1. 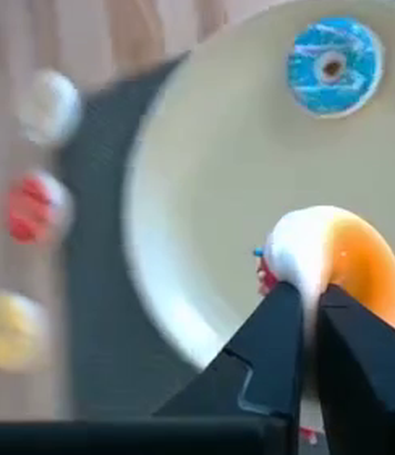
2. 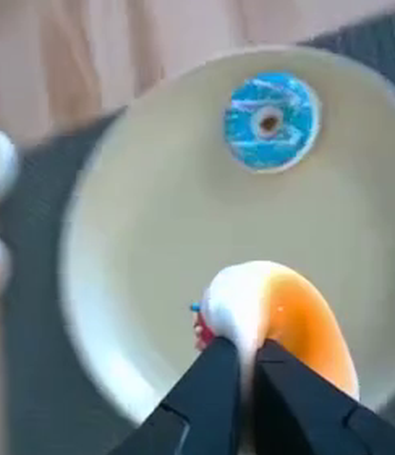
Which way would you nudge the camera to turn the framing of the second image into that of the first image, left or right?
left
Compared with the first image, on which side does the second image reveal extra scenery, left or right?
right
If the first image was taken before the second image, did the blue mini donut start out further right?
yes
